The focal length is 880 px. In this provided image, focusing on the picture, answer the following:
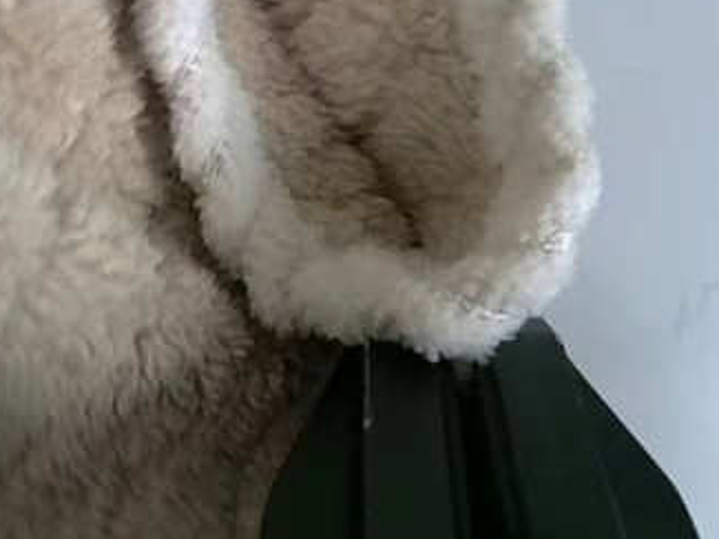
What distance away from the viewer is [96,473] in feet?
0.243

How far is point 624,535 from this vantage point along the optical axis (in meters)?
0.070

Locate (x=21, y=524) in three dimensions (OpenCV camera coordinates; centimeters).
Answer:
(-2.8, 2.1, 7.1)

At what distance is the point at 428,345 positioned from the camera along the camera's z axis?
0.074 meters

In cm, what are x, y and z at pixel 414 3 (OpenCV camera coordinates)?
(0.6, -3.0, 9.7)

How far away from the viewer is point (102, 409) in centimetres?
7.6

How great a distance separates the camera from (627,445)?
0.236ft

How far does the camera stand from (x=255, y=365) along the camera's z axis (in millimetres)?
85

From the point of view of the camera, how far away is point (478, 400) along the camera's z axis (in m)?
0.073

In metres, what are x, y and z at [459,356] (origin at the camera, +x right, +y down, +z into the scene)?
(0.008, 0.007, 0.074)

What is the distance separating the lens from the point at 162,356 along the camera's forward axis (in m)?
0.080

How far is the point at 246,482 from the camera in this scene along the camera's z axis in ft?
0.263
